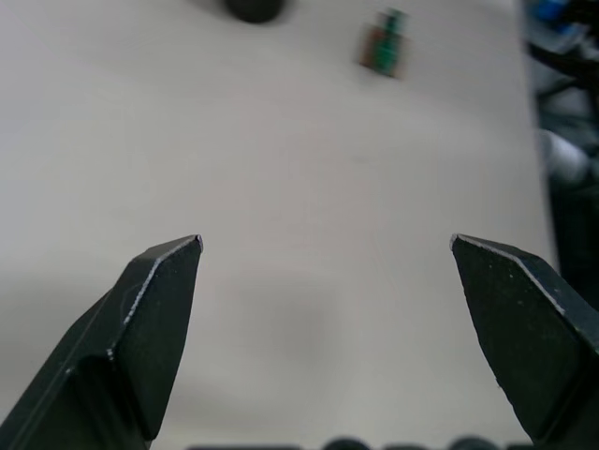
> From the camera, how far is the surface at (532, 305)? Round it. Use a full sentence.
The surface at (532, 305) is at a depth of 7cm.
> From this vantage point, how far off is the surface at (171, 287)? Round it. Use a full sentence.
In camera coordinates, the surface at (171, 287) has a depth of 8cm.
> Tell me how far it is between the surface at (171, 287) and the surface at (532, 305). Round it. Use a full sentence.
Between the surface at (171, 287) and the surface at (532, 305), the distance is 7cm.
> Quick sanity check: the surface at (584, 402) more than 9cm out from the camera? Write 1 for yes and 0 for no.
0
